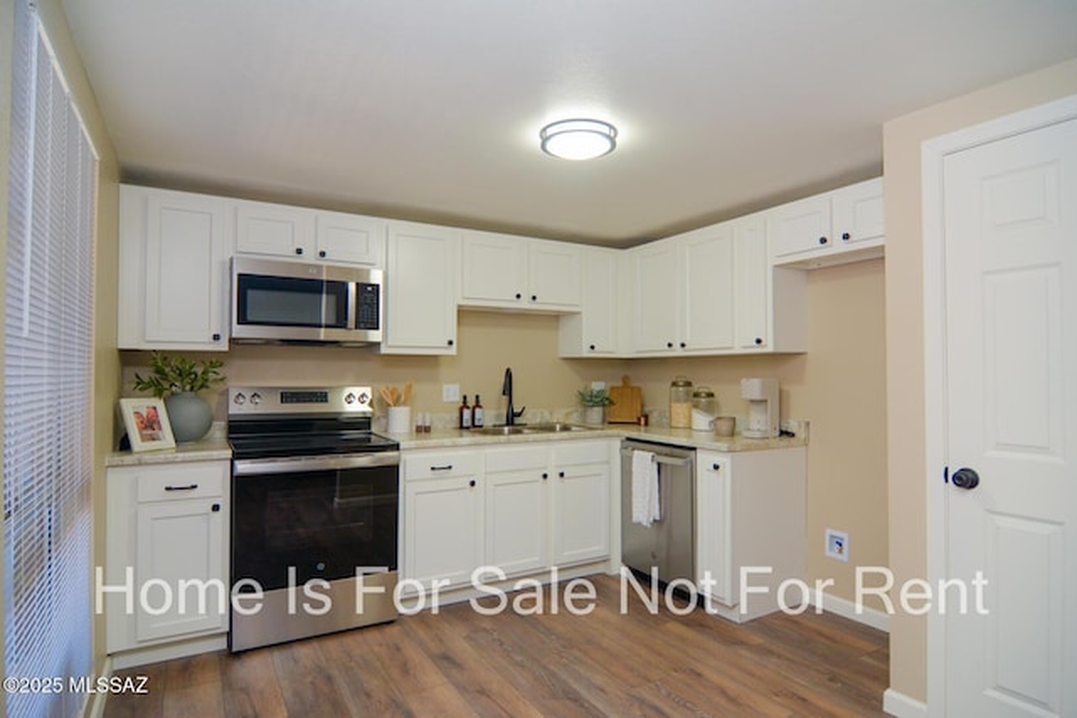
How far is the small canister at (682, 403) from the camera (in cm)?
400.8
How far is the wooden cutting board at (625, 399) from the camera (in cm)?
439.1
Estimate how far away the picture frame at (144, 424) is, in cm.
276.0
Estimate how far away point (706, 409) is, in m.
3.861
